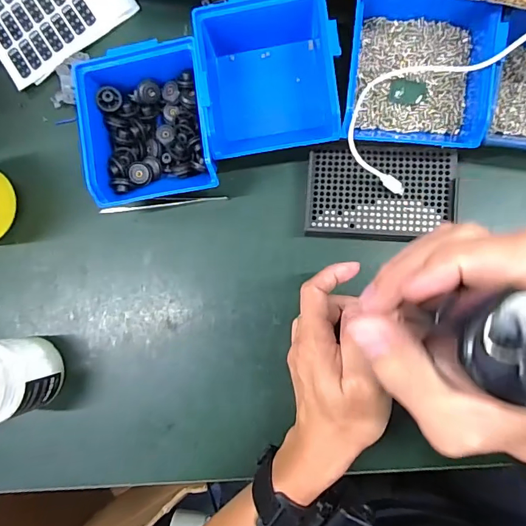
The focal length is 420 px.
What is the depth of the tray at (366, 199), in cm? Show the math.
Edges: (307, 188), (457, 196)
Actual span ≈ 13.9 cm
Span in pixels = √((457 - 307)² + (196 - 188)²) = 150 px
Distance from the camera = focal length × actual span / span in pixels = 420 × 13.9 / 150 = 38.9 cm
